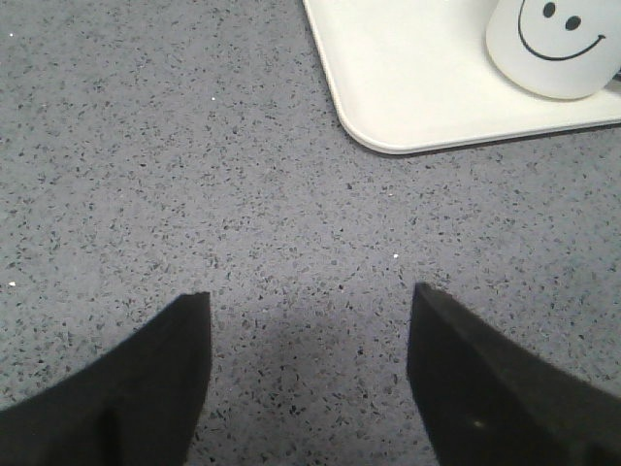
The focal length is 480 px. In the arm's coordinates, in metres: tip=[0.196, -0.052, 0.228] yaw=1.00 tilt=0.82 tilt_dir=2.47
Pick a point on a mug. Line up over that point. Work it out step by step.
Mug: pixel (557, 48)
Going straight down, the gripper lands at: (273, 394)
Offset right in the image: about 0.145 m
Offset up in the image: about 0.182 m
Image right, in the arm's axes = (cos(yaw), sin(yaw)) = (cos(1.00), sin(1.00)) = (0.540, 0.841)
Image up, in the arm's axes = (-sin(yaw), cos(yaw)) = (-0.841, 0.540)
Move = offset right * image right + offset up * image up = 0.145 * (0.540, 0.841) + 0.182 * (-0.841, 0.540) = (-0.075, 0.220) m
New position = tip + move = (0.196, -0.052) + (-0.075, 0.220) = (0.121, 0.168) m
Distance to move = sqrt((-0.075)^2 + 0.220^2) = 0.232 m
Lined up already (within 0.02 m)? 0.232 >= 0.02, so no
